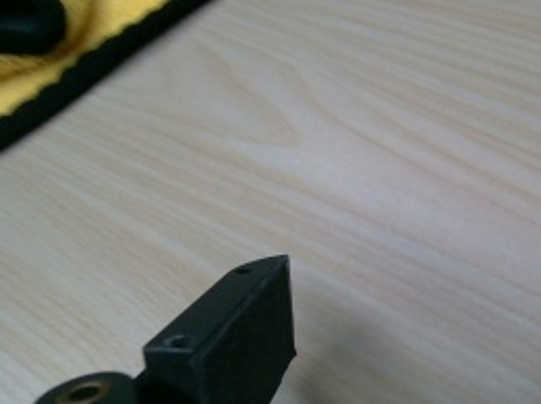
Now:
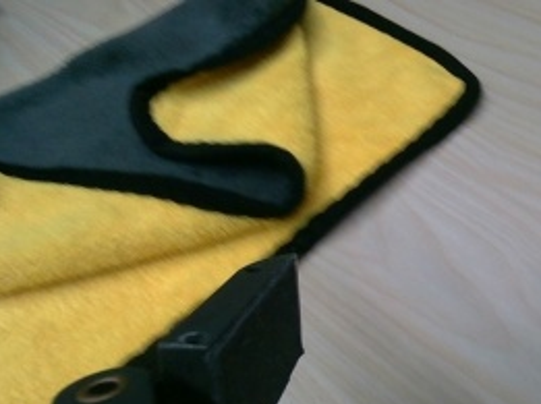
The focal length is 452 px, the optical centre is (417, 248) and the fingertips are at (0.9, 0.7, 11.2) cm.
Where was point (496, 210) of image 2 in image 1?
[290, 33]
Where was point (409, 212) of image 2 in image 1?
[197, 45]
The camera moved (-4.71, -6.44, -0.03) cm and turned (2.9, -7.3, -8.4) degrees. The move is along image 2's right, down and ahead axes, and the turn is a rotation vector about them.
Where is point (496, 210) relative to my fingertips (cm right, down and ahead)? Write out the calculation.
Match in image 1: (290, 33)
Lens distortion: small
Without the rotation = (290, 33) rotated by (-2.9, 7.3, 8.4) degrees = (382, 54)
Shift in y = 54 − 210 = -156 px
Pixels from centre = 54 − 248 = -194 px
Depth = (focal length × move down − pixels from centre × move ahead) ÷ shift = (452 × (-6.44) − (-194) × (-0.03)) ÷ (-156) = (-2910.88 − 5.82) ÷ (-156) = -2916.7 ÷ (-156) = 18.7 cm
Right of the camera = (x − centre x) × depth ÷ focal length = (496 − 417) × 18.7 ÷ 452 = 3.3 cm
Down from the camera = (y − centre y) × depth ÷ focal length = (210 − 248) × 18.7 ÷ 452 = -1.6 cm
Offset = (right, down, depth) − fingertips = (3.3, -1.6, 18.7) − (0.9, 0.7, 11.2) = (2.4, -2.3, 7.5) cm
Between the fingers? no
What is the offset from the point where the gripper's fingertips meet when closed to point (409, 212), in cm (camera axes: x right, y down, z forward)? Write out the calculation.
Match in image 1: (197, 45)
Lens distortion: small
Without the rotation = (197, 45) rotated by (-2.9, 7.3, 8.4) degrees = (296, 57)
Shift in y = 57 − 212 = -155 px
Pixels from centre = 57 − 248 = -191 px
Depth = (focal length × move down − pixels from centre × move ahead) ÷ shift = (452 × (-6.44) − (-191) × (-0.03)) ÷ (-155) = (-2910.88 − 5.73) ÷ (-155) = -2916.61 ÷ (-155) = 18.8 cm
Right of the camera = (x − centre x) × depth ÷ focal length = (409 − 417) × 18.8 ÷ 452 = -0.3 cm
Down from the camera = (y − centre y) × depth ÷ focal length = (212 − 248) × 18.8 ÷ 452 = -1.5 cm
Offset = (right, down, depth) − fingertips = (-0.3, -1.5, 18.8) − (0.9, 0.7, 11.2) = (-1.2, -2.2, 7.6) cm
Between the fingers? no
